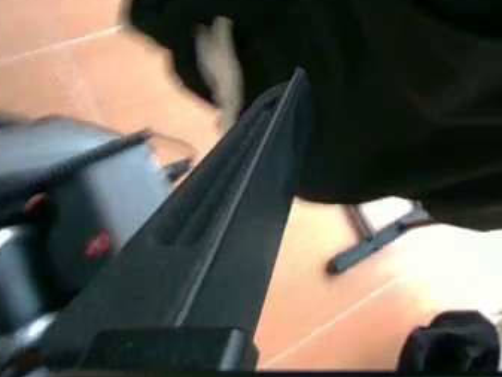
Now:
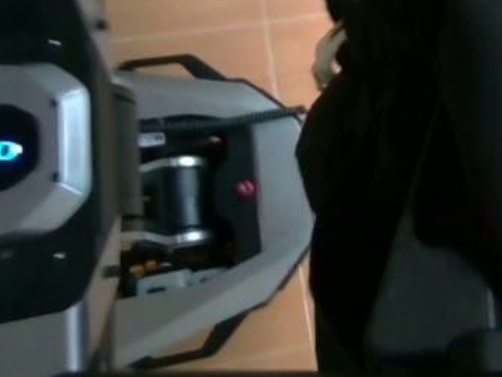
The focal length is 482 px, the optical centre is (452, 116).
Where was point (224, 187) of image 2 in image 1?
[63, 251]
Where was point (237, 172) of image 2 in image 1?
[76, 228]
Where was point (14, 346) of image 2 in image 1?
out of view
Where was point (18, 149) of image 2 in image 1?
out of view
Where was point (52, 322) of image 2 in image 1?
out of view
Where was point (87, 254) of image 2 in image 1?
out of view
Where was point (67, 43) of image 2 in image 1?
out of view
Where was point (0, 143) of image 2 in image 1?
out of view
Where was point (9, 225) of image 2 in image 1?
out of view
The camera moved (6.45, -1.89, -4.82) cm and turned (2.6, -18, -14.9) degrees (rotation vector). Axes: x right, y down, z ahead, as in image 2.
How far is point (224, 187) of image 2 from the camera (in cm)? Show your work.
Same point in image 1: (63, 251)
Lens distortion: too large to triangulate
Depth by eye ≈ 105.9 cm
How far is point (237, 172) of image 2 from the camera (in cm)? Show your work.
Same point in image 1: (76, 228)
Lens distortion: too large to triangulate
Depth by eye ≈ 106.3 cm
